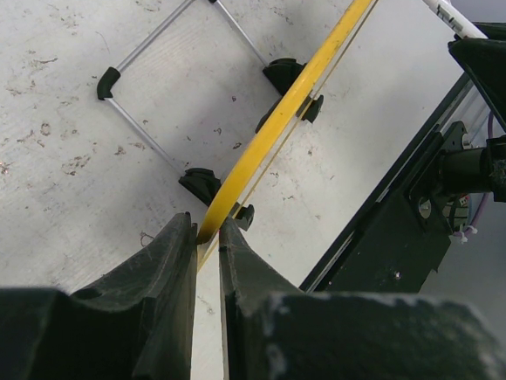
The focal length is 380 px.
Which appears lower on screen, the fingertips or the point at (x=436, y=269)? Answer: The point at (x=436, y=269).
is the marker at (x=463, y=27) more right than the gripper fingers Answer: Yes.
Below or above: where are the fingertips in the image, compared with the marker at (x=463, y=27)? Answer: Below.
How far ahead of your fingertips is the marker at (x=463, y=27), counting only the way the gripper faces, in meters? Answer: 0.168 meters.
